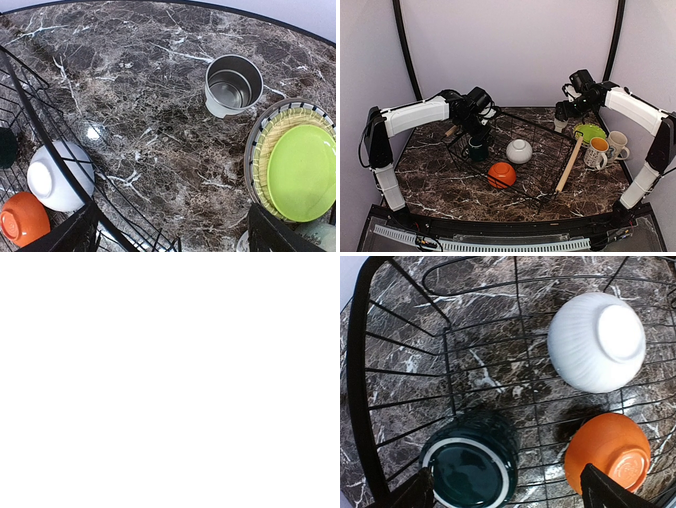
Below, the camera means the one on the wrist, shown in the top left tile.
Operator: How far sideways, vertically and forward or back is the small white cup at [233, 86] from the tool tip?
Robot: 10.2 centimeters to the right, 0.4 centimeters up, 24.0 centimeters forward
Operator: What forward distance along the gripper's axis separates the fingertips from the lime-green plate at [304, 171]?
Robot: 11.8 centimeters
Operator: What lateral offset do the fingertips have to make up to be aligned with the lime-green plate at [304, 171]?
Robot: 20.3 centimeters to the right
